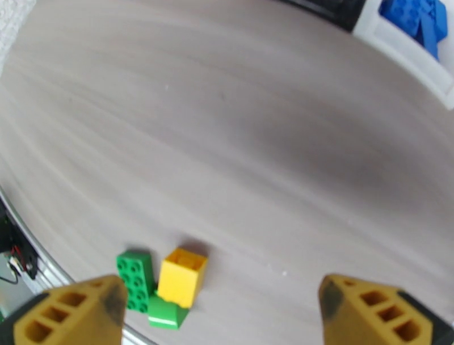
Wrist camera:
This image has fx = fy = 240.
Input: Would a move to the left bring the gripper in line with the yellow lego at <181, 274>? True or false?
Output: True.
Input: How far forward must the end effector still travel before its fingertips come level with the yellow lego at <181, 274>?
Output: 63mm.
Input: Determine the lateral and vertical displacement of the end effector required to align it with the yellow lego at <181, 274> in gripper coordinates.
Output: Left 37mm, down 69mm.
